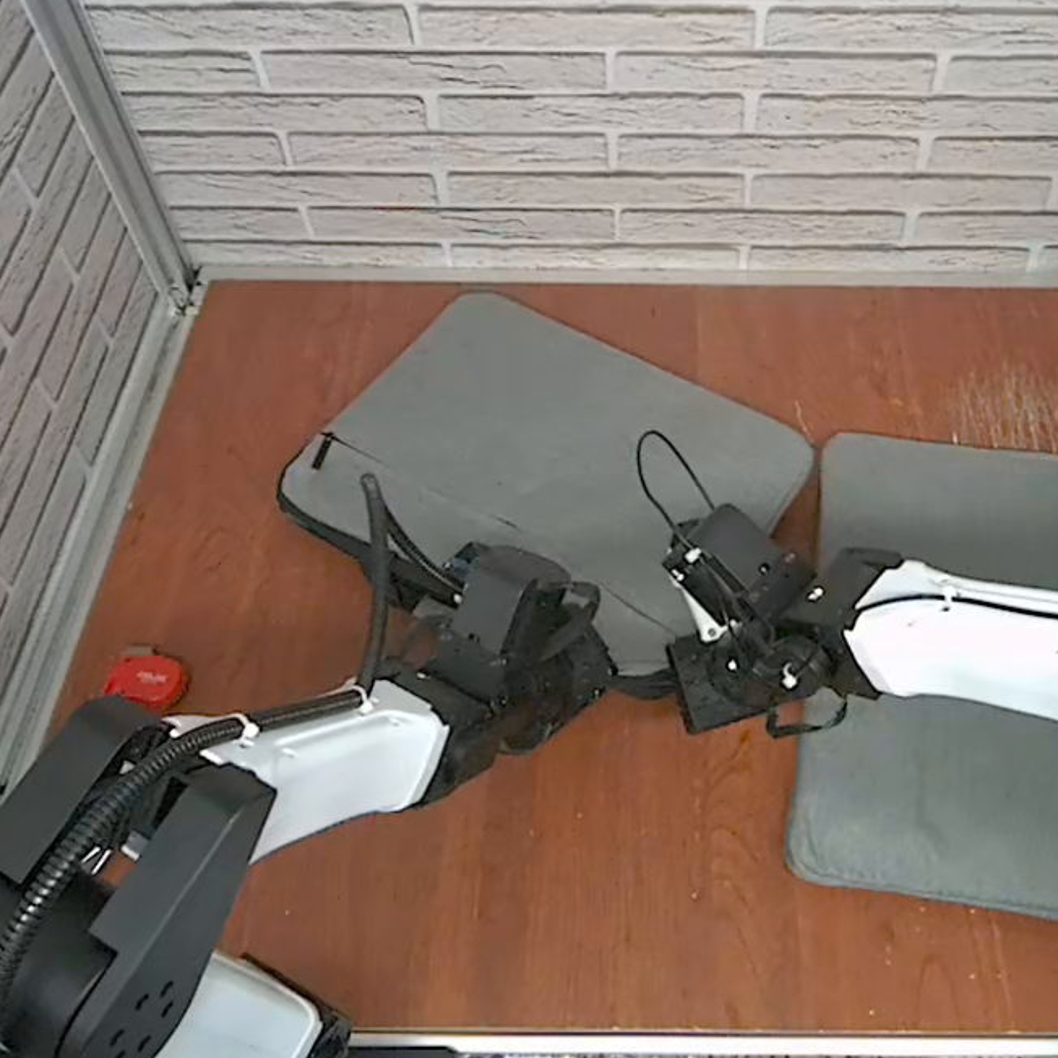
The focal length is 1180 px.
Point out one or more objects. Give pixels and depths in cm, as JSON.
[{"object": "grey laptop sleeve", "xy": [1047, 820], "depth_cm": 84.6}]
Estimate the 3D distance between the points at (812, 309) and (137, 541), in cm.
67.6
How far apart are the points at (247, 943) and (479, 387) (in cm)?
49.9
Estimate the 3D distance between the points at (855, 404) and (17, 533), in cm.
75.3
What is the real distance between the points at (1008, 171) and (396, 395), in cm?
64.1
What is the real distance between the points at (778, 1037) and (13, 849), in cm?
53.1
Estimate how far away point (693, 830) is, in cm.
87.6
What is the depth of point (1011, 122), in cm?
113.2
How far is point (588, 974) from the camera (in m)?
0.81
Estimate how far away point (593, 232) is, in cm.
123.6
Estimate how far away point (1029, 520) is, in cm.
101.1
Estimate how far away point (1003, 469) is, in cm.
105.4
